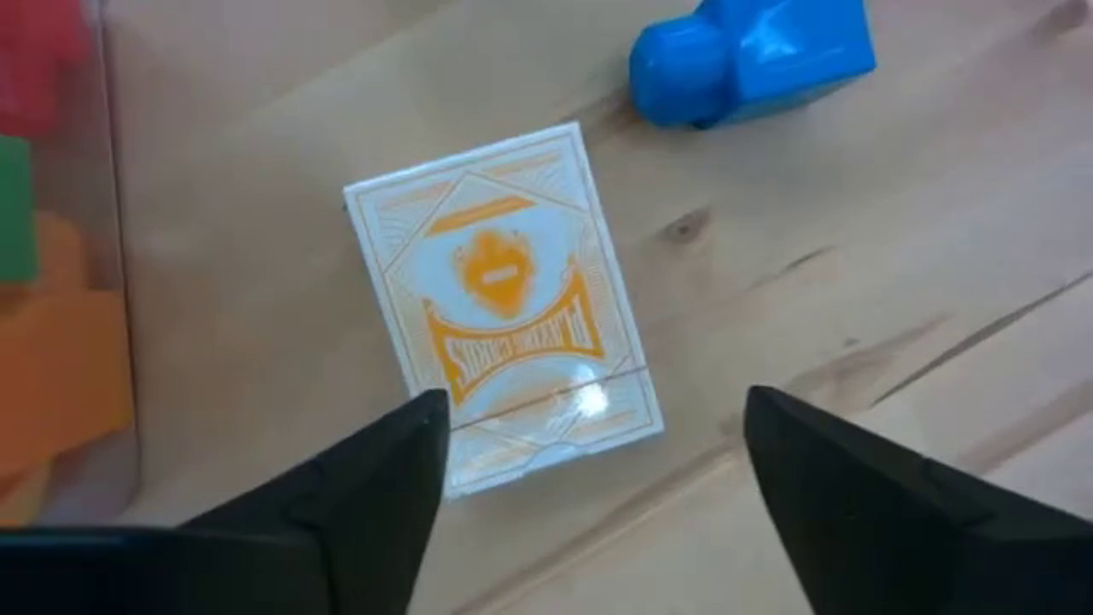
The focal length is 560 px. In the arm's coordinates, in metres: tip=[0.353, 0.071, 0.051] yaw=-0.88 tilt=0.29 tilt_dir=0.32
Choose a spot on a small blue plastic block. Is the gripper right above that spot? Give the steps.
Small blue plastic block: pixel (742, 60)
Going straight down, the gripper lands at: (570, 368)
Offset right in the picture ≈ 0.043 m
Offset up in the picture ≈ 0.081 m
Picture right, in the arm's axes = (cos(yaw), sin(yaw)) = (cos(-0.88), sin(-0.88)) = (0.637, -0.771)
Picture up, in the arm's axes = (-sin(yaw), cos(yaw)) = (0.771, 0.637)
Move = offset right · picture right + offset up · picture up = 0.043 · (0.637, -0.771) + 0.081 · (0.771, 0.637) = (0.090, 0.018) m
Target = tip + move = (0.353, 0.071) + (0.090, 0.018) = (0.443, 0.089) m
Distance to move = √(0.090² + 0.018²) = 0.092 m
Lined up (within 0.02 m)? 0.092 ≥ 0.02, so no
